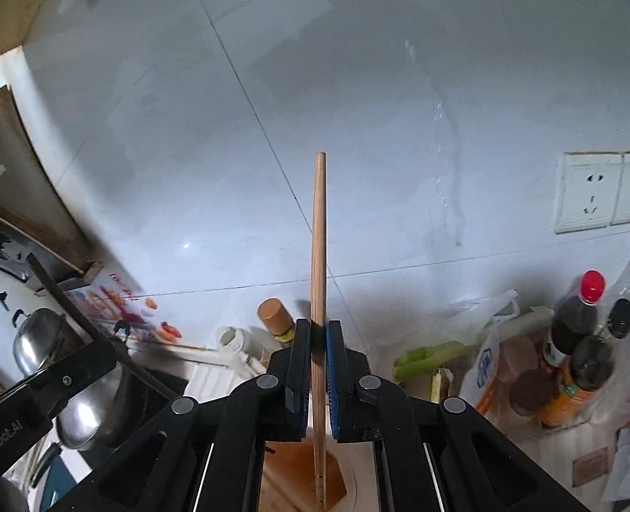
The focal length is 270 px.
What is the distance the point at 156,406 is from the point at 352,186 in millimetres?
692

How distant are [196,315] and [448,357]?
1.358ft

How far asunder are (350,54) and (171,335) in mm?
647

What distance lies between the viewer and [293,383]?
0.080 m

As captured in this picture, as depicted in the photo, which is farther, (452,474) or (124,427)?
(124,427)

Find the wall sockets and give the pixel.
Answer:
(613, 191)

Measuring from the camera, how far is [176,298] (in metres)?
0.431

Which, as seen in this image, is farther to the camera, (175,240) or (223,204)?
(175,240)

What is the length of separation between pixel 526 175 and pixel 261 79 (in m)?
0.229

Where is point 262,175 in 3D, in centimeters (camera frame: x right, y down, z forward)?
(-4.7, -7.3, 23.5)

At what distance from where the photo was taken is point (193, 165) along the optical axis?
243mm

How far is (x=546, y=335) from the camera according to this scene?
26.1 centimetres

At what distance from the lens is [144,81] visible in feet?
0.604

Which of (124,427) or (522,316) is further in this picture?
(124,427)

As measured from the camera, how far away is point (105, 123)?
0.727 ft

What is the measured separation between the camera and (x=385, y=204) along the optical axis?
0.747 ft

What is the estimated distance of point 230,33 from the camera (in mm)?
151

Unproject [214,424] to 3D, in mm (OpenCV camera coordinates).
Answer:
(-29, 48, 63)
